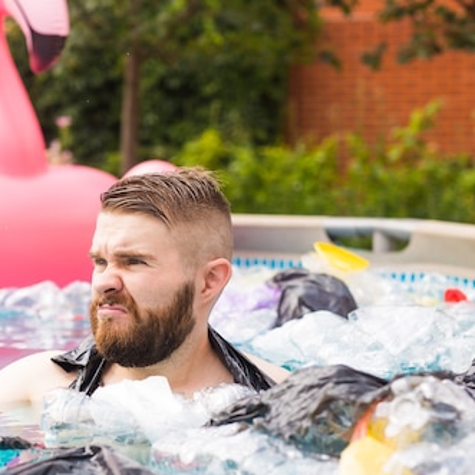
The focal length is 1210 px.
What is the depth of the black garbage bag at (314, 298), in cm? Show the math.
Endpoints: (276, 317), (357, 306)
True span ≈ 31.1 cm
Span in the image = √((357 - 276)² + (317 - 306)²) = 82 px
Distance from the camera = focal length · true span / span in the image = 1210 · 31.1 / 82 = 458.9 cm
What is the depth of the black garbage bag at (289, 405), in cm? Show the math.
Endpoints: (210, 423), (388, 381)
True span ≈ 31.0 cm
Span in the image = √((388 - 210)² + (423 - 381)²) = 183 px
Distance from the camera = focal length · true span / span in the image = 1210 · 31.0 / 183 = 205.0 cm
